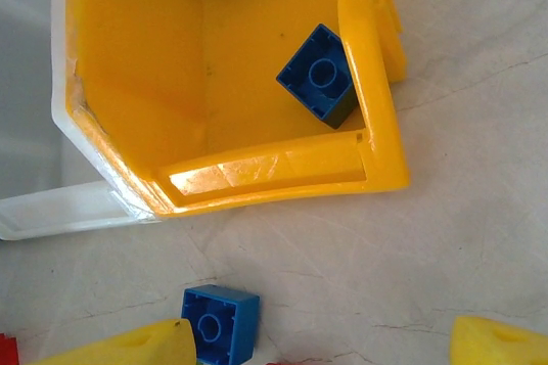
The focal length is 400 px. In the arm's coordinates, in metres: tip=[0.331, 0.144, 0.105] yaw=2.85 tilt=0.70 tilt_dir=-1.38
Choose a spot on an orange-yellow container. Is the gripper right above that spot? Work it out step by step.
Orange-yellow container: at (174, 58)
Spot straight below the gripper: (396, 294)
Offset right in the picture ≈ -0.100 m
Offset up in the picture ≈ 0.115 m
Picture right, in the arm's axes = (cos(yaw), sin(yaw)) = (cos(2.85), sin(2.85)) = (-0.958, 0.287)
Picture up, in the arm's axes = (-sin(yaw), cos(yaw)) = (-0.287, -0.958)
Move = offset right × picture right + offset up × picture up = -0.100 × (-0.958, 0.287) + 0.115 × (-0.287, -0.958) = (0.063, -0.139) m
Target = tip + move = (0.331, 0.144) + (0.063, -0.139) = (0.394, 0.005) m
Distance to move = √(0.063² + (-0.139)²) = 0.153 m
Lined up (within 0.02 m)? 0.153 ≥ 0.02, so no
